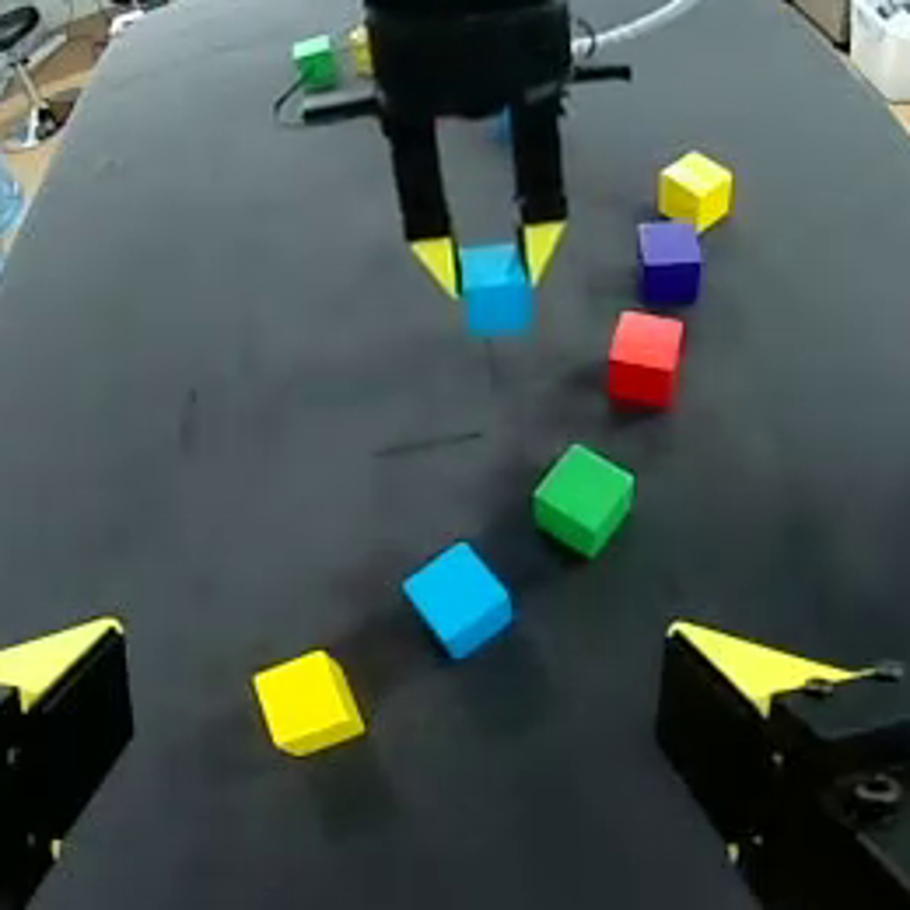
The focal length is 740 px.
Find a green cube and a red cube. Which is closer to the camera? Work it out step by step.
Green cube: at (586, 491), depth ≈ 28.3 cm
Red cube: at (649, 341), depth ≈ 31.9 cm
Comparison: 28.3 < 31.9
Closer to the camera: green cube
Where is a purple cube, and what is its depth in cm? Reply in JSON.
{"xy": [673, 264], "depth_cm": 34.4}
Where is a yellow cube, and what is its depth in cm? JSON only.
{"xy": [306, 698], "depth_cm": 25.3}
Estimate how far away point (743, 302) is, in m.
0.357
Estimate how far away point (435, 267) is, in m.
0.337
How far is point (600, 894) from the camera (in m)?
0.208
